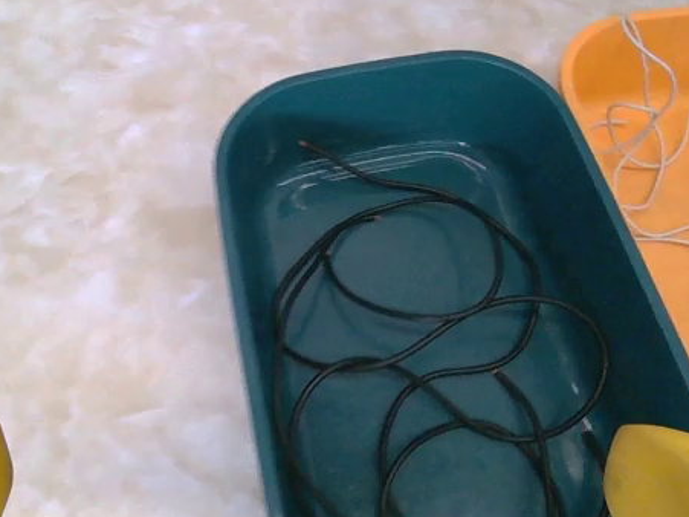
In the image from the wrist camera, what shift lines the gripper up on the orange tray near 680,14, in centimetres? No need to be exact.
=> 19 to the right and 4 up
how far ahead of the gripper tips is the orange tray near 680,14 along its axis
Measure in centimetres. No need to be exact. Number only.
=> 25
